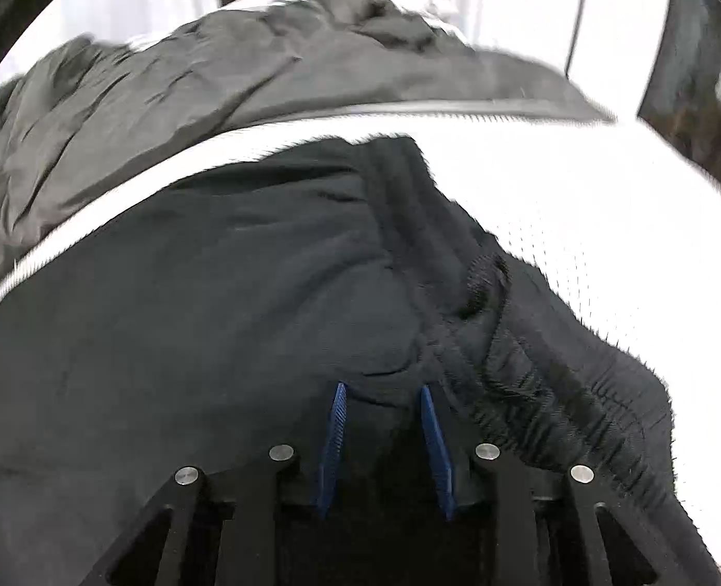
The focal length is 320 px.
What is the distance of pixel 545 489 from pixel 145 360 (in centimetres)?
19.4

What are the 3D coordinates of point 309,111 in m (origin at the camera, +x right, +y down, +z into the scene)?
(-0.065, -0.227, 0.349)

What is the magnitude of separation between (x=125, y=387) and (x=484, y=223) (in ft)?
0.872

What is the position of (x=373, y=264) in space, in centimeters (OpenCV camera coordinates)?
(0.7, -1.5, 16.5)

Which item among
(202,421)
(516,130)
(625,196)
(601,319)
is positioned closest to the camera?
(202,421)

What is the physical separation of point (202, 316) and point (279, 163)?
5.03 inches

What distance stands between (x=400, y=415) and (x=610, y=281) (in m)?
0.194

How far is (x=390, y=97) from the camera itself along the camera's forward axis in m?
0.336

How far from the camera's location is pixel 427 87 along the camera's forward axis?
13.28 inches

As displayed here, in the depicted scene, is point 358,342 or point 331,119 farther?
point 331,119

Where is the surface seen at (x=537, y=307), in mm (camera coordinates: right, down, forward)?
(85, 6, 137)

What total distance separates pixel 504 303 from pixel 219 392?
0.139 m

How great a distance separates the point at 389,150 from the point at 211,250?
141 mm

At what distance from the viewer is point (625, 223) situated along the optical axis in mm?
229

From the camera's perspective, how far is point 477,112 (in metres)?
0.338

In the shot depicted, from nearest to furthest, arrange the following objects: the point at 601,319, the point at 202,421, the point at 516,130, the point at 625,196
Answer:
the point at 202,421
the point at 601,319
the point at 625,196
the point at 516,130

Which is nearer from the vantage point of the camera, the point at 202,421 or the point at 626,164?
the point at 202,421

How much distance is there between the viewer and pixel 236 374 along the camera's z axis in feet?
0.449

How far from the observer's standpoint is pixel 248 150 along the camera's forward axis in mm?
317

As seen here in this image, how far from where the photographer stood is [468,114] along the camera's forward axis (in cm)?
33.8

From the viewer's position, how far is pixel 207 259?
0.180 metres

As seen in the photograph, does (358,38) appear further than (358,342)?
Yes

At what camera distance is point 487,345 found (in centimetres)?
13.2
